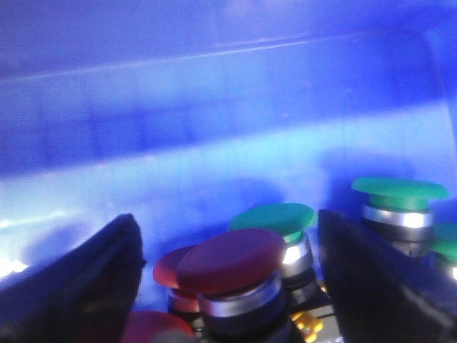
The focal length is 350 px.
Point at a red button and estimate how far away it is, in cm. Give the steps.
Position in the image: (235, 260)
Edge pixels: (178, 278), (285, 244)
Span in pixels = √((285 - 178)² + (278 - 244)²) = 112 px
Real span ≈ 3.8 cm
Distance from the camera = focal length × real span / span in pixels = 350 × 3.8 / 112 = 11.9 cm
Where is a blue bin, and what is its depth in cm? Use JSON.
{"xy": [183, 114], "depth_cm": 17.0}
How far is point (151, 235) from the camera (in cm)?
16.4
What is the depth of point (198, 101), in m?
0.172
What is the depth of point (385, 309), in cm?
7.7
